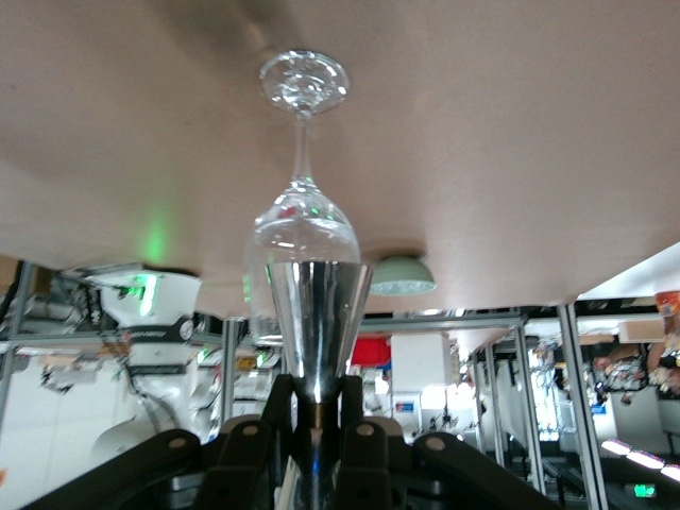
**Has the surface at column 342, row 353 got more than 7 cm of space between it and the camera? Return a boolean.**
true

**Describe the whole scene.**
The image is upside down, with a pale tabletop filling the upper part and a stemmed wine glass and a light green bowl standing on it. A black gripper holds a shiny metal jigger in front of the glass. Behind are a white robot arm with a green light, metal frame posts and a cluttered room.

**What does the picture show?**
An upside-down view of a black gripper holding a shiny metal jigger in front of a clear wine glass on a table.

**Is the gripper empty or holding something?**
Holding something

